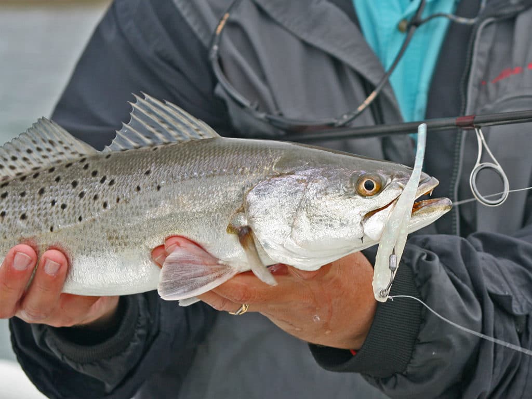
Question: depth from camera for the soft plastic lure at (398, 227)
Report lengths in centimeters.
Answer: That's 58 cm.

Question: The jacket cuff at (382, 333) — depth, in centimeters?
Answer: Maybe 68 cm.

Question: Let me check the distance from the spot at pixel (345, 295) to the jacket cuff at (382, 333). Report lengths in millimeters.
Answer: ~49 mm

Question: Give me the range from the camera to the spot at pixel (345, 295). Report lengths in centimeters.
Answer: Roughly 66 cm from the viewpoint.

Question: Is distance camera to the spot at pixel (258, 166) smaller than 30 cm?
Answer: No

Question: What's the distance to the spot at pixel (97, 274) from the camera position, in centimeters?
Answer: 66 cm, roughly.

